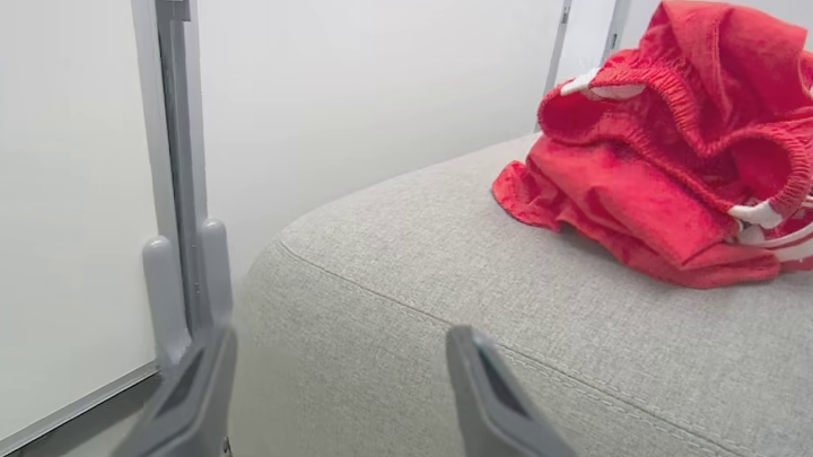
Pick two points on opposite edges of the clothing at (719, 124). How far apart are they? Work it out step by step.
Physical size ≈ 15.2 cm
Edge pixels: (655, 276), (766, 14)
Apparent size = √((766 − 655)² + (276 − 14)²) = 285 px
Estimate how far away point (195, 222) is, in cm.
68.1
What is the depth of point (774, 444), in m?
0.245
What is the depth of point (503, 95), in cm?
122.8
